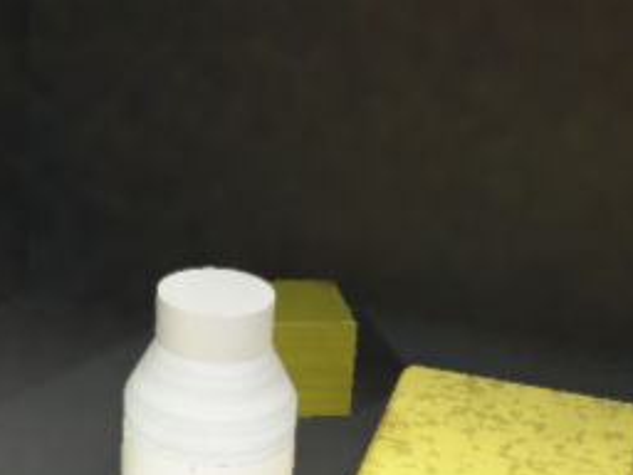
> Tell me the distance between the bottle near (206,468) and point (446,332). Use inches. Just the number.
7.9
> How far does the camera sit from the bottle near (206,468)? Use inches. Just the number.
17.6
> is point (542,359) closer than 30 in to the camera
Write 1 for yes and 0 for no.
1
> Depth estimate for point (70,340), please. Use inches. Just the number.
25.0
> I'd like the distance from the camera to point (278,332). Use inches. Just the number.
22.8
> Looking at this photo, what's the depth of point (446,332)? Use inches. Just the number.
24.8
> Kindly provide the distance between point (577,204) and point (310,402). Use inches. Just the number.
4.3
